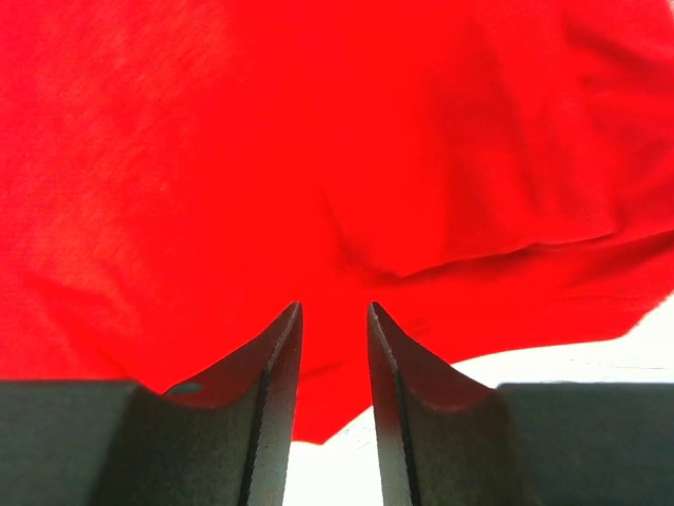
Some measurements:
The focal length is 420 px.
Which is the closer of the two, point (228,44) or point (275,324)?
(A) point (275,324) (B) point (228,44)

A

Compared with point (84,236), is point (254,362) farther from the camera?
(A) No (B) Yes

A

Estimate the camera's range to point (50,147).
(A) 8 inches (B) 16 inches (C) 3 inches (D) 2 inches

A

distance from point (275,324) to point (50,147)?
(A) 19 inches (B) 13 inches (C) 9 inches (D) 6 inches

D

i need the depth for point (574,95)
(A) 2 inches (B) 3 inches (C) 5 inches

C

